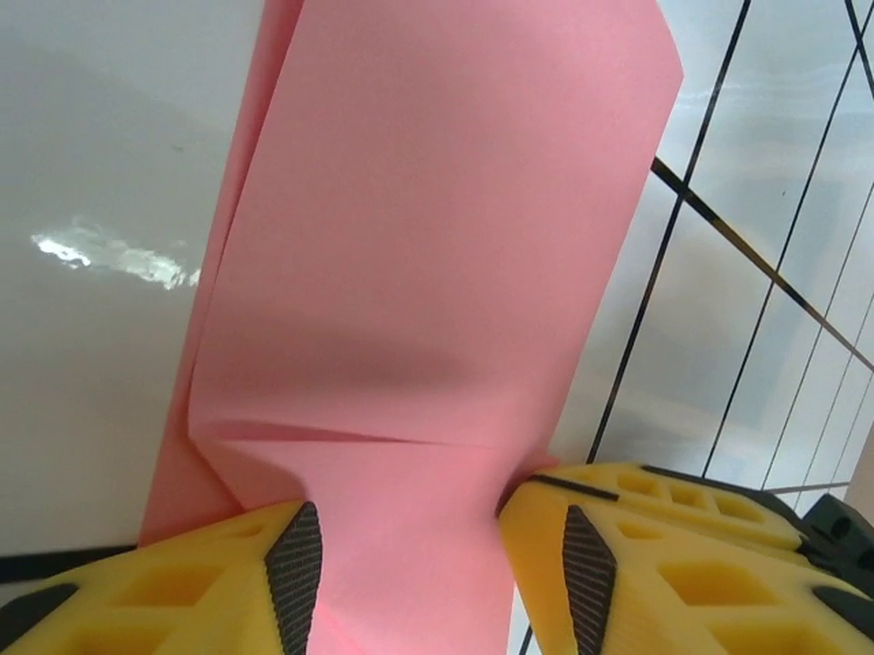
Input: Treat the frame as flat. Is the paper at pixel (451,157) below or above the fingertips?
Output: Above.
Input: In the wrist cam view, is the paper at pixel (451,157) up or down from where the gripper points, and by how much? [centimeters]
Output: 5.7 cm up.
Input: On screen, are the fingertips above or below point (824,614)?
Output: Above.
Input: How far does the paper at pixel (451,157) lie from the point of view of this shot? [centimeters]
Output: 9.8 cm.
